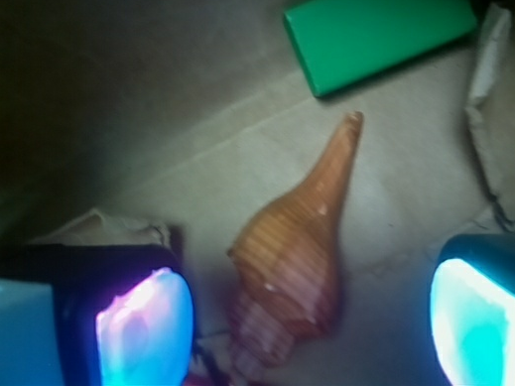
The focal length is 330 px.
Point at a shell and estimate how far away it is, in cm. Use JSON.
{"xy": [283, 254], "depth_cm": 8.3}
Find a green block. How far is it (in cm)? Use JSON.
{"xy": [385, 19], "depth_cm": 10.7}
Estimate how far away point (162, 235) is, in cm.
10.4
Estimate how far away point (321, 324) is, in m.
0.080
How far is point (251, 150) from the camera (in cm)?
11.5
